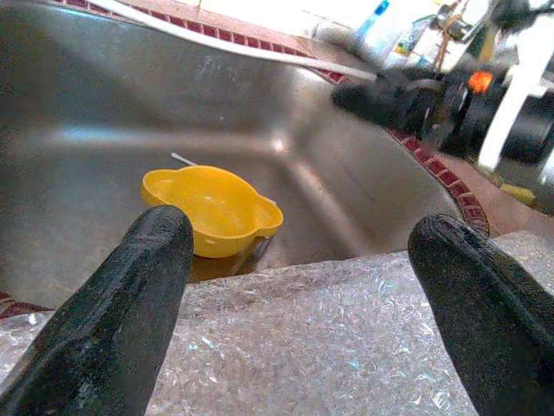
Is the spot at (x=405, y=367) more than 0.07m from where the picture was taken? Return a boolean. true
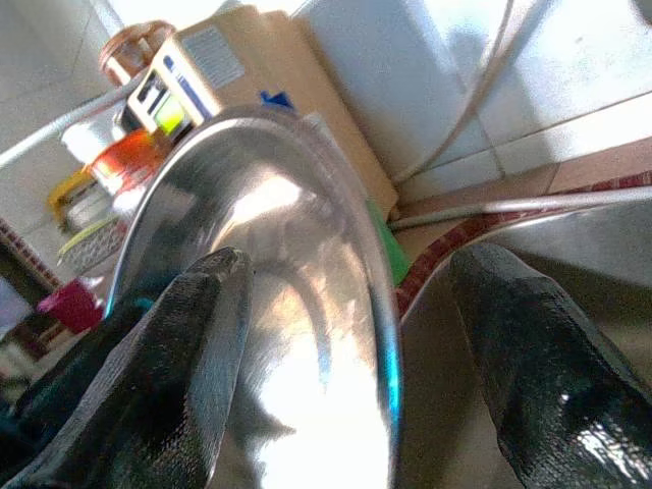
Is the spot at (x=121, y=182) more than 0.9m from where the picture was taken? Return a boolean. false
